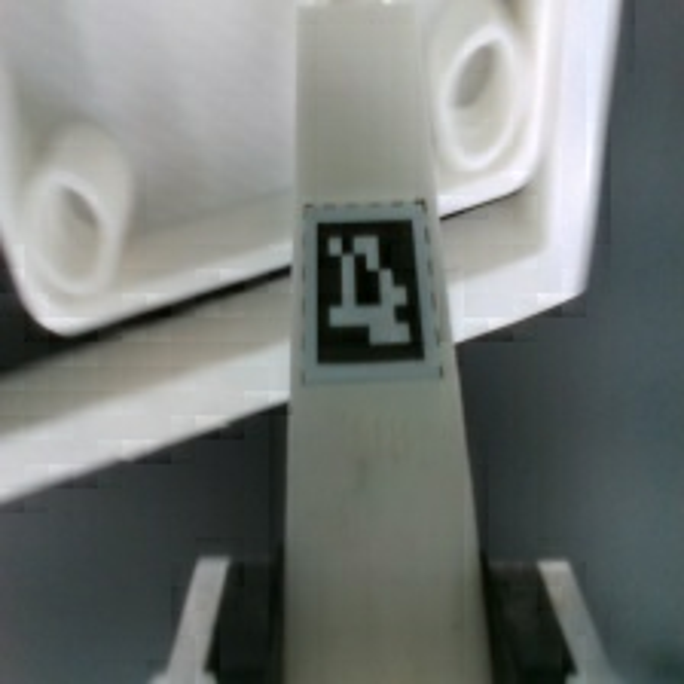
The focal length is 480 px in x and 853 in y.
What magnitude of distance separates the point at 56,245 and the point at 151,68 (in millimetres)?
56

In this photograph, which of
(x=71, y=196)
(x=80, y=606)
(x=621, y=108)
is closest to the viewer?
(x=71, y=196)

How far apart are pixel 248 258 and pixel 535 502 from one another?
0.22 m

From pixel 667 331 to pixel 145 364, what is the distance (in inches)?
11.27

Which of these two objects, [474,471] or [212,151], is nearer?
[212,151]

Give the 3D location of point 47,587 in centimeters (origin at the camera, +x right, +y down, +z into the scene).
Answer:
(-19.1, 9.0, 30.9)

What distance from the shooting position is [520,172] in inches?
8.04

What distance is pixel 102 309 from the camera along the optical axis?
203mm

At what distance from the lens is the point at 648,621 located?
15.39 inches

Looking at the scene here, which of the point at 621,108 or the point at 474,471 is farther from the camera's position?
the point at 474,471

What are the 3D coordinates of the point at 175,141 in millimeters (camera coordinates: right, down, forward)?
(-74, -47, 209)

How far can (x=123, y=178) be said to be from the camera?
20.5cm

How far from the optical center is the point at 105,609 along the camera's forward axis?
1.057 feet

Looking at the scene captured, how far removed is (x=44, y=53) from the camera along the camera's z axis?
0.626 feet

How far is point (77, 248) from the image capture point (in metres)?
0.20

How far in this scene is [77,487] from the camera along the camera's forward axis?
11.04 inches

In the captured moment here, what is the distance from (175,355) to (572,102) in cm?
18.4

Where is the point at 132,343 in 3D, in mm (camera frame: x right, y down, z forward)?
(-105, 2, 238)

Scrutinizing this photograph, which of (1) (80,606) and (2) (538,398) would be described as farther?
(1) (80,606)

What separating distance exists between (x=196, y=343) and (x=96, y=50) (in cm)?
8.1

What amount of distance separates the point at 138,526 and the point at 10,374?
0.288 ft

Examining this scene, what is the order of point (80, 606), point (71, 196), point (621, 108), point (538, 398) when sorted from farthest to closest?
point (80, 606), point (538, 398), point (621, 108), point (71, 196)

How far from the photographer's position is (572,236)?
0.21 metres
